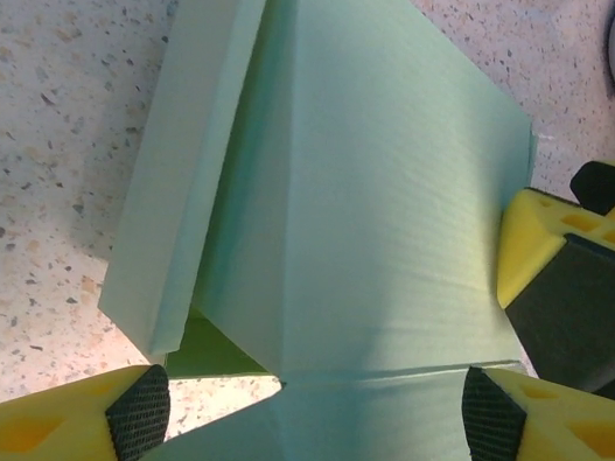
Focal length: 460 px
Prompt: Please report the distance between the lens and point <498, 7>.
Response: Approx. 9.4 inches.

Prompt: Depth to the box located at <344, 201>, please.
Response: Approx. 4.1 inches.

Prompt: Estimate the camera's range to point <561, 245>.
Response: Approx. 5.1 inches.

